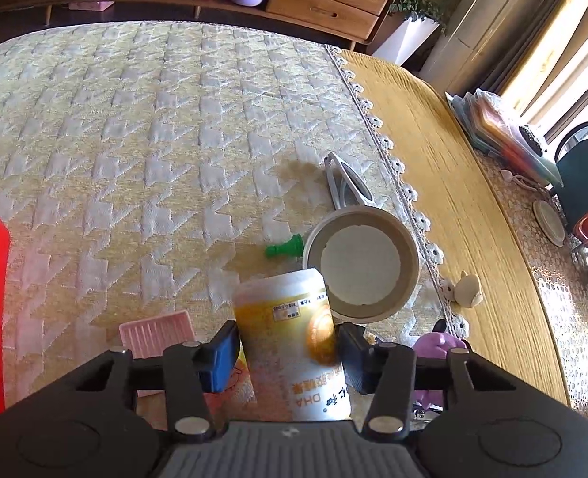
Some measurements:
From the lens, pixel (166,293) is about 19.4 centimetres away.
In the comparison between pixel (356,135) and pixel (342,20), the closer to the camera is pixel (356,135).
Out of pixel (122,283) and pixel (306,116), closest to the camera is pixel (122,283).
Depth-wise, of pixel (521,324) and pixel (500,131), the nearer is pixel (521,324).
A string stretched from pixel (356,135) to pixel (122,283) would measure 27.0 centimetres.
